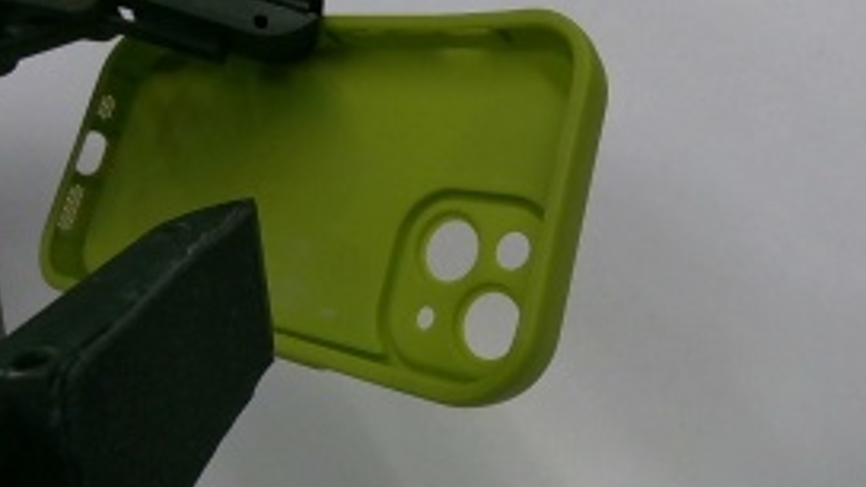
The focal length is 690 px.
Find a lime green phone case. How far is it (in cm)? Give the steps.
Location: (409, 144)
Edges: (282, 354), (375, 17)
Span in pixels = √((375 − 282)² + (354 − 17)²) = 350 px
Physical span ≈ 7.5 cm
Depth = focal length × physical span / span in pixels = 690 × 7.5 / 350 = 14.8 cm
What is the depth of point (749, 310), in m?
0.265
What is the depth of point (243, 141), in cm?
17.1
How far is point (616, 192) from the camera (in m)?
0.310
